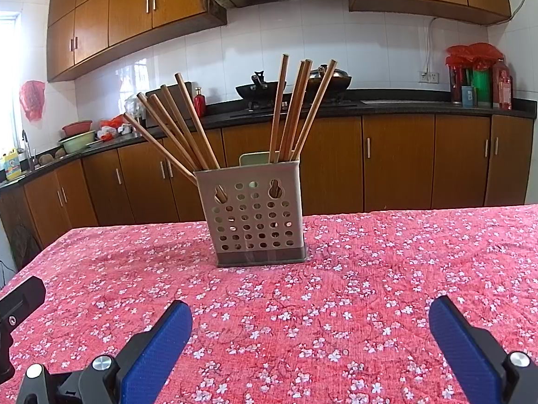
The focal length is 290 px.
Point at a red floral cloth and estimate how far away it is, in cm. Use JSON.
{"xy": [312, 395], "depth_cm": 20.1}
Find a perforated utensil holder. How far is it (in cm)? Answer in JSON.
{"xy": [256, 228], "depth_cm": 36.6}
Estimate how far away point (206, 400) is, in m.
0.19
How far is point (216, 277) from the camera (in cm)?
35.9
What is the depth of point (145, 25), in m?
1.32
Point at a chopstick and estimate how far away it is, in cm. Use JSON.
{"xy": [294, 106], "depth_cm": 28.4}
